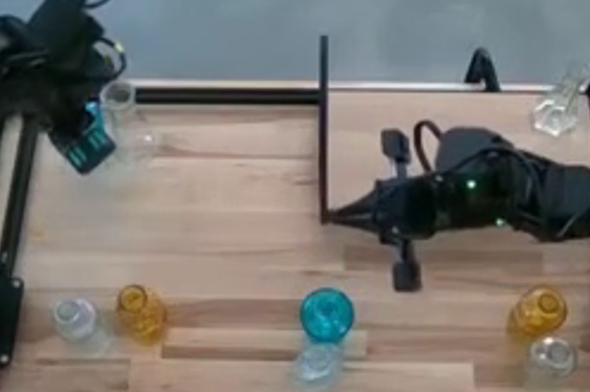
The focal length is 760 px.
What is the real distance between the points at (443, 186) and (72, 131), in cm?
44.1
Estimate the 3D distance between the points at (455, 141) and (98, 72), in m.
0.424
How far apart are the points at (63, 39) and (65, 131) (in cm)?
14.6
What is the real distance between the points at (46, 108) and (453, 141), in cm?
45.3
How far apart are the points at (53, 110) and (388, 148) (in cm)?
38.7
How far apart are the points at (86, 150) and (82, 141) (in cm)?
1.3
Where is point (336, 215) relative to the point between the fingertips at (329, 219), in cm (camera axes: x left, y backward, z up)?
-0.8, 1.1, 0.6
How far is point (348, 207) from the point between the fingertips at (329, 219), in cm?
3.1
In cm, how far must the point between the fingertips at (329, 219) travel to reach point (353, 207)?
3.7
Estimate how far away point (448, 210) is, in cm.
81.4
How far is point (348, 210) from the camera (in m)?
0.874
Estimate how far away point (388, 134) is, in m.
0.843
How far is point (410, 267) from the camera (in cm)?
82.6
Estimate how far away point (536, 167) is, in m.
0.805
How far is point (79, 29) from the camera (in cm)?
81.3
